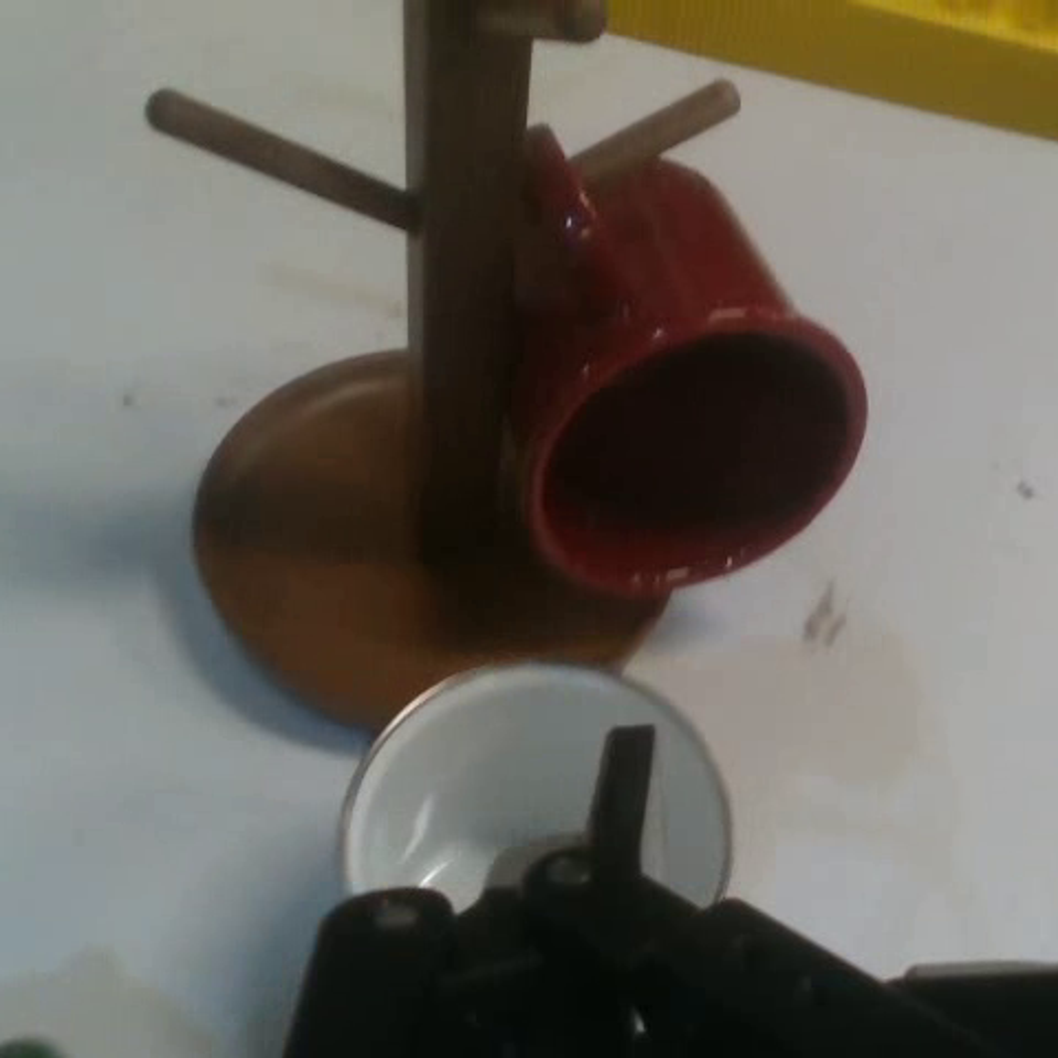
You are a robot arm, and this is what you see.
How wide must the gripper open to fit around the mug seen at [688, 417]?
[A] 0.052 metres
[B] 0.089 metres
B
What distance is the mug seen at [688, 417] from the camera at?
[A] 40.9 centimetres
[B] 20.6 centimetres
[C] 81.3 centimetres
A
